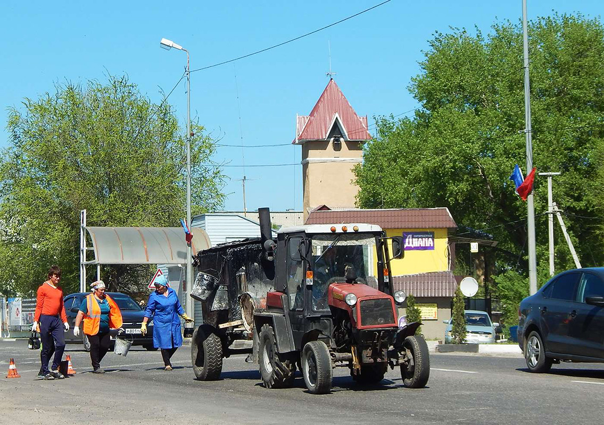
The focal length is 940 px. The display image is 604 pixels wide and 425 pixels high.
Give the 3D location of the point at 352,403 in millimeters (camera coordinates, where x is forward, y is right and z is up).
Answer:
(11648, 626, -2370)

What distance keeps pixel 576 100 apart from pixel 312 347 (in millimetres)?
48272

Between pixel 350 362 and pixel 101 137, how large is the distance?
40.3 metres

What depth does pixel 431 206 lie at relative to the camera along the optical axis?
2453 inches

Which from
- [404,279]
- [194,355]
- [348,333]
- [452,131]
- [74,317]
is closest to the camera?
[348,333]

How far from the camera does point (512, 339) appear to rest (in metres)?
35.3

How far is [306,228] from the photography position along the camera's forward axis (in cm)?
1322

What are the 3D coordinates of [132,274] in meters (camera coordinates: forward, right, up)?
(53.50, -9.63, -3.56)

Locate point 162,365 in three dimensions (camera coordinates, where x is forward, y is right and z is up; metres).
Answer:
(20.05, -2.98, -3.27)

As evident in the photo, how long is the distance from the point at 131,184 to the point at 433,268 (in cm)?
1708

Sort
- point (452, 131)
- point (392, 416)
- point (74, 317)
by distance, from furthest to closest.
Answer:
point (452, 131)
point (74, 317)
point (392, 416)

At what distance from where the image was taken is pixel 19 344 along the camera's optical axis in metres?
37.3

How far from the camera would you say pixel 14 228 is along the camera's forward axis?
50312mm

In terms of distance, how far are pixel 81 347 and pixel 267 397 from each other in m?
20.3

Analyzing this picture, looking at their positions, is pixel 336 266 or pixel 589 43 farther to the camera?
pixel 589 43

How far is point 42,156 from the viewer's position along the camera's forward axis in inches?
1978

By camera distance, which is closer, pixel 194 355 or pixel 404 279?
pixel 194 355

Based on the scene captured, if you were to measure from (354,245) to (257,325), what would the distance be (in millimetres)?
2240

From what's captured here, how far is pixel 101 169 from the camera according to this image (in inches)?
2012

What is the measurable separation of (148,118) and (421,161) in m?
17.7

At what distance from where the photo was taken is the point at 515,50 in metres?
59.7

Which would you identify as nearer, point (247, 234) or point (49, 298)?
point (49, 298)

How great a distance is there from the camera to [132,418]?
10.4 meters
